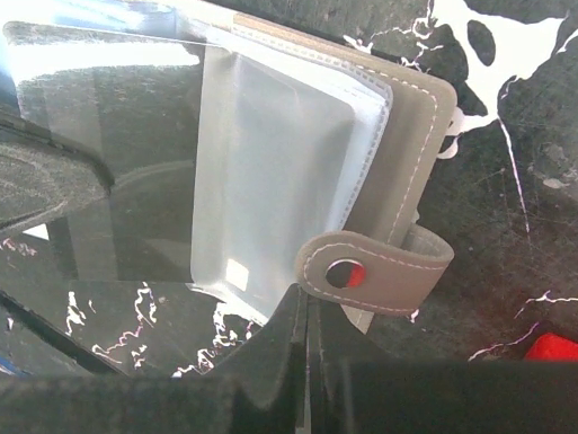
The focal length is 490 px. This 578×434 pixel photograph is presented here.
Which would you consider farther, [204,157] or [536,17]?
[204,157]

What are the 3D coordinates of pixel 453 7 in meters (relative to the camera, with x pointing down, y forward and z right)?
(-0.044, 0.102, 0.035)

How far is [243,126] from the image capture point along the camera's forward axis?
0.437ft

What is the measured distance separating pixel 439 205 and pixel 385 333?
0.056 metres

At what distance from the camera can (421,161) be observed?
0.116 meters

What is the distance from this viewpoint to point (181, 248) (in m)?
0.169

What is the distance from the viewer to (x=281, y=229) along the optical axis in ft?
0.469

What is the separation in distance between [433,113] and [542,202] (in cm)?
3.5

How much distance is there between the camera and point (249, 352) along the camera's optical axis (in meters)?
0.091

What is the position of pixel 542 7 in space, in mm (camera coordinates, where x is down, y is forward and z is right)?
(-42, 95, 50)

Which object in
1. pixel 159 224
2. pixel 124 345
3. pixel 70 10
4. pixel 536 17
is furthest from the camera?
pixel 124 345

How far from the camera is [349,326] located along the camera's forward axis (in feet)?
0.342

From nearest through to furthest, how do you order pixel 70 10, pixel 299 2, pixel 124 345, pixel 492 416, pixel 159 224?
pixel 492 416 < pixel 299 2 < pixel 70 10 < pixel 159 224 < pixel 124 345

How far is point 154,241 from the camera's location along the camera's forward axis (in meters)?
0.168

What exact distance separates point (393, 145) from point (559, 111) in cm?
3.7

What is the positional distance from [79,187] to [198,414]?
12.5 cm

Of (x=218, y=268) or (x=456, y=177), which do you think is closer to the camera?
(x=456, y=177)

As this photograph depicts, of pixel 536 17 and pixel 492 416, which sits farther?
pixel 536 17

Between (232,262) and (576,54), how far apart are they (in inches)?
4.46

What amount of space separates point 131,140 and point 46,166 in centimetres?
2.3

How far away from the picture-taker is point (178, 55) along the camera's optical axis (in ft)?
0.427

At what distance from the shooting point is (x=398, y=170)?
11.9 cm

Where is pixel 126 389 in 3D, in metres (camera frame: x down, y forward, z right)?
(0.012, 0.034, -0.011)
